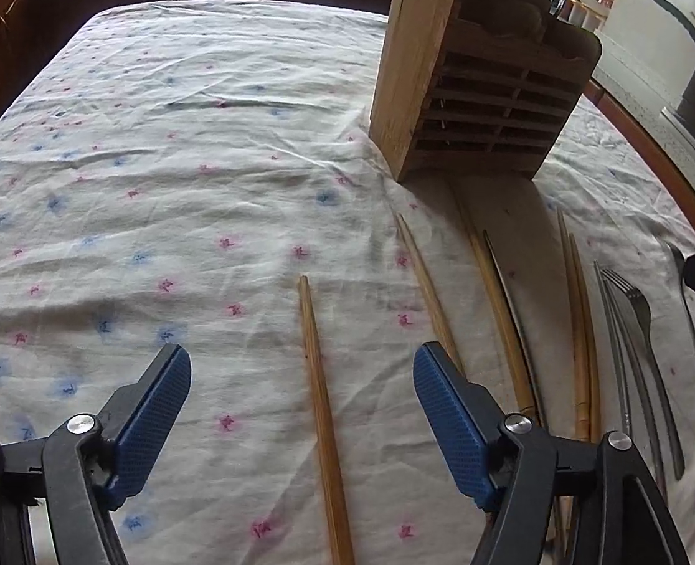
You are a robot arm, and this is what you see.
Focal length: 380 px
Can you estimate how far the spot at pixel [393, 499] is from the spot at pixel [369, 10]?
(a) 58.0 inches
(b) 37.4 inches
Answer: (a)
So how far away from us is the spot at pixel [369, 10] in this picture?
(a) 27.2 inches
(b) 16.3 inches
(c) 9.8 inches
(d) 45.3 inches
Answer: (d)
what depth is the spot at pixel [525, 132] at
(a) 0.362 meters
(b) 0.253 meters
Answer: (b)
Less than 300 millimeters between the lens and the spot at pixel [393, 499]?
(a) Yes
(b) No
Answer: (a)
